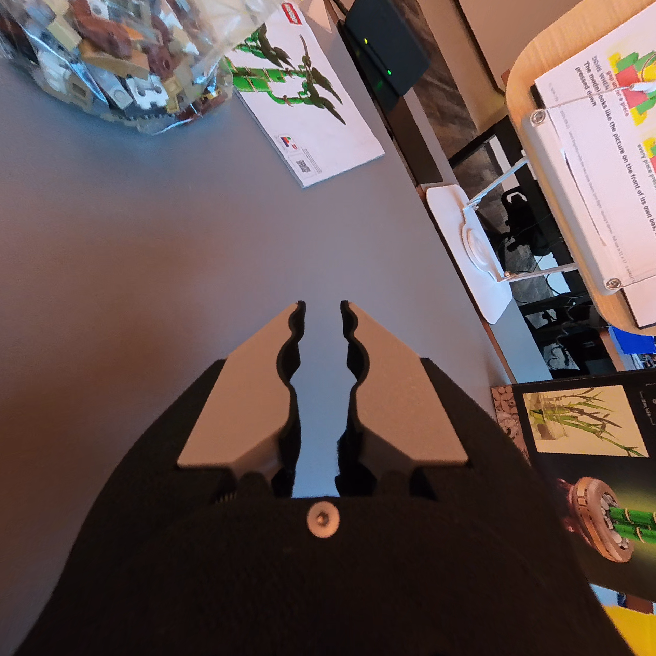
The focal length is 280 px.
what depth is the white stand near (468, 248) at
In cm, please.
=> approximately 43 cm
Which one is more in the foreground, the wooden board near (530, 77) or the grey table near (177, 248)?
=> the grey table
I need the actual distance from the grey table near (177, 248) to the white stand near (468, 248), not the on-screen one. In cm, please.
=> approximately 41 cm
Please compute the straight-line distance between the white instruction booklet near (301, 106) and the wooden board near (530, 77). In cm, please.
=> approximately 24 cm
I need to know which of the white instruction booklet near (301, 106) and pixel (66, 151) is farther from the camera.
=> the white instruction booklet near (301, 106)
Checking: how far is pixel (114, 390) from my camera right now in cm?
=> approximately 13 cm
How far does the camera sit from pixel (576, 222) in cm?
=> approximately 29 cm
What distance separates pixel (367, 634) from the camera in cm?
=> approximately 4 cm
